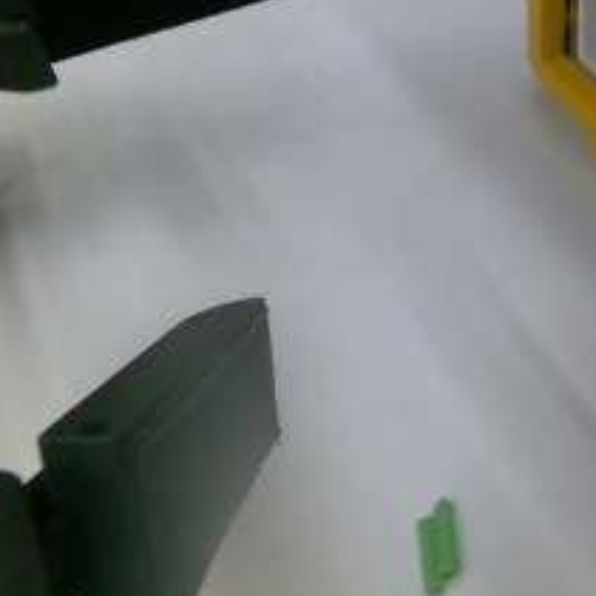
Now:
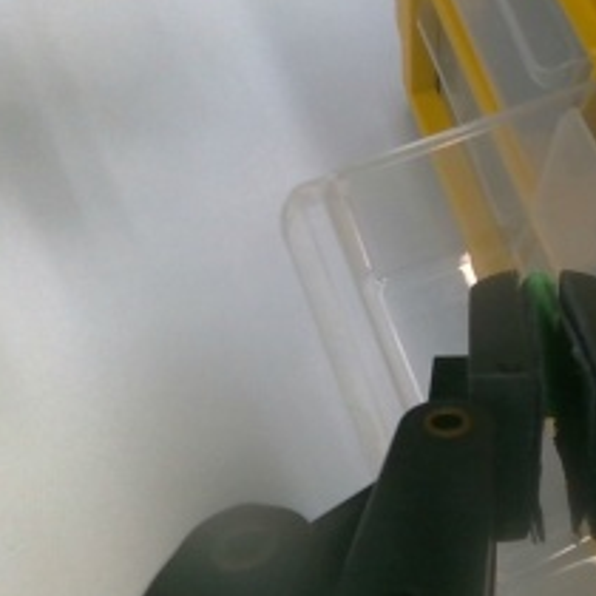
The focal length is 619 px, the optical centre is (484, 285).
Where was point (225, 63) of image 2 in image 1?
[352, 84]
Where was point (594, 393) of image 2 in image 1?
on the gripper
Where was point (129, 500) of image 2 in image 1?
[282, 486]
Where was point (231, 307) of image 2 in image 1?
[382, 273]
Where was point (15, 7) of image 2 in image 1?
[163, 76]
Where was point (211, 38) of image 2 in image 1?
[337, 69]
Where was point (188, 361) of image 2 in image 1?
[341, 329]
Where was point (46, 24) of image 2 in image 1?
[189, 83]
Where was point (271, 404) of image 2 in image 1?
[441, 360]
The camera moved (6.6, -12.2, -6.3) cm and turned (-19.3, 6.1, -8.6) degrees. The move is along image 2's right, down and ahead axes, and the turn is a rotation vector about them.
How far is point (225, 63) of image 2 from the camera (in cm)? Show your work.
Match in image 1: (352, 84)
Lens distortion: small
Without the rotation = (352, 84) rotated by (19.3, -6.1, 8.6) degrees = (303, -227)
Shift in y = -227 − 63 = -290 px
Pixels from centre = -227 − 285 = -512 px
Depth = (focal length × move down − pixels from centre × move ahead) ÷ shift = (619 × (-12.2) − (-512) × (-6.3)) ÷ (-290) = (-7551.8 − 3225.6) ÷ (-290) = -10777.4 ÷ (-290) = 37.2 cm
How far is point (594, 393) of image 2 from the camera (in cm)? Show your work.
Match in image 1: it moves with the camera, so can't triangulate
Depth ≈ 7.8 cm
